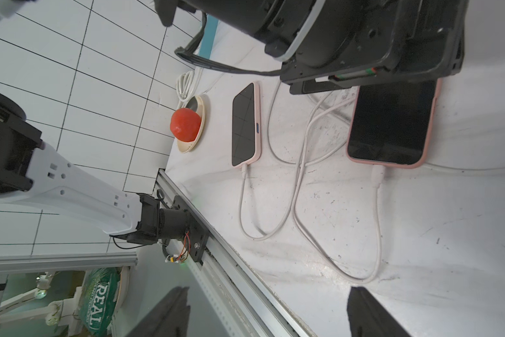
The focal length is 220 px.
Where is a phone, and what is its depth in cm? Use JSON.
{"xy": [394, 108], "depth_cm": 22.1}
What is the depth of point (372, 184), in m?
0.237
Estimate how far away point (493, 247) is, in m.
0.165
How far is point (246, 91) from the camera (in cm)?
43.2
